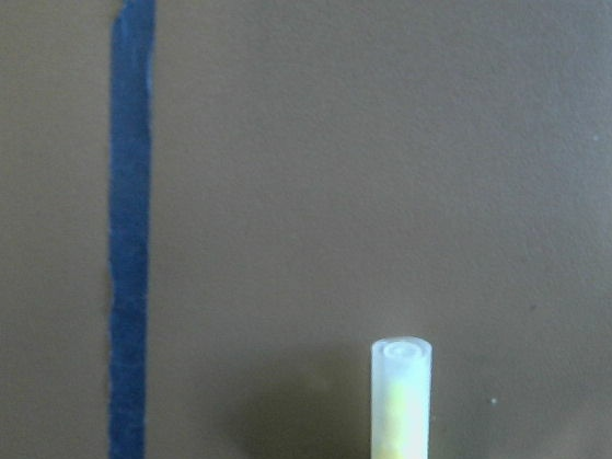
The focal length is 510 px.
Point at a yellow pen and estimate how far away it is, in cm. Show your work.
Position in the image: (400, 358)
Opposite edges: (371, 430), (427, 432)
Span in pixels = √((427 - 371)² + (432 - 430)²) = 56 px
Physical span ≈ 1.5 cm
Depth = focal length × physical span / span in pixels = 510 × 1.5 / 56 = 13.7 cm
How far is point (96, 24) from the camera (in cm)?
11.8
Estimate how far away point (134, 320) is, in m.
0.135
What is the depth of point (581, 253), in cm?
13.9
